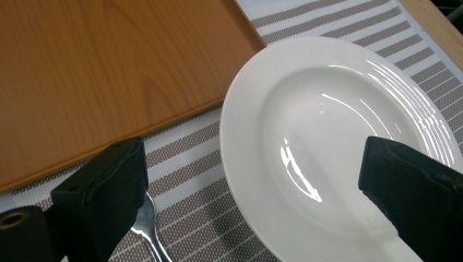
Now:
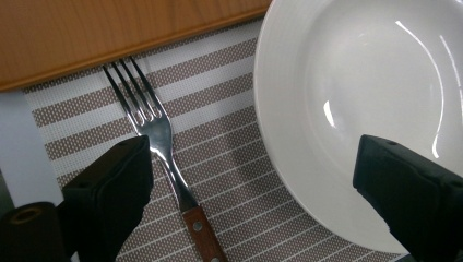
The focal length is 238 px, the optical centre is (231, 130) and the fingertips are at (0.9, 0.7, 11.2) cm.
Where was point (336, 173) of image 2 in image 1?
[311, 225]
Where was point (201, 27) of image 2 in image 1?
[174, 118]
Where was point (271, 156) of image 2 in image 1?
[246, 218]
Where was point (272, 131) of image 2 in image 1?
[244, 194]
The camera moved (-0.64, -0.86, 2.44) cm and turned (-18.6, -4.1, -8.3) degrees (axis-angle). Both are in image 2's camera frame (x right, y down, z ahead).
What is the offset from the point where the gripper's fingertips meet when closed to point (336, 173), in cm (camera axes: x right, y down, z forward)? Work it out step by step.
In image 1: (311, 225)
Lens distortion: small
Corrected for the turn = (311, 225) rotated by (18.6, 4.1, 8.3) degrees = (315, 155)
Shift in x = 315 - 336 = -21 px
Pixels from centre = 315 - 231 = 84 px
Depth = (focal length * move right - pixels from centre * move ahead) / shift = (238 * (-0.64) - 84 * 2.44) / (-21) = (-152.32 - 204.96) / (-21) = -357.28 / (-21) = 17.0 cm
Right of the camera = (x - centre x) * depth / focal length = (336 - 231) * 17.0 / 238 = 7.5 cm
Down from the camera = (y - centre y) * depth / focal length = (173 - 130) * 17.0 / 238 = 3.1 cm
Offset = (right, down, depth) - fingertips = (7.5, 3.1, 17.0) - (0.9, 0.7, 11.2) = (6.6, 2.4, 5.8) cm
Would the fingertips close on that exact spot? no
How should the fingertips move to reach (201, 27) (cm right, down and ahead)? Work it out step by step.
In image 1: (174, 118)
Lens distortion: small
Corrected for the turn = (174, 118) rotated by (18.6, 4.1, 8.3) degrees = (196, 30)
Shift in x = 196 - 201 = -5 px, too small to triangulate
Depth by eye ≈ 16.2 cm
Right of the camera = (x - centre x) * depth / focal length = (201 - 231) * 16.2 / 238 = -2.0 cm
Down from the camera = (y - centre y) * depth / focal length = (27 - 130) * 16.2 / 238 = -7.0 cm
Offset = (right, down, depth) - fingertips = (-2.0, -7.0, 16.2) - (0.9, 0.7, 11.2) = (-2.9, -7.7, 5.0) cm
Would the fingertips close on that exact spot? no
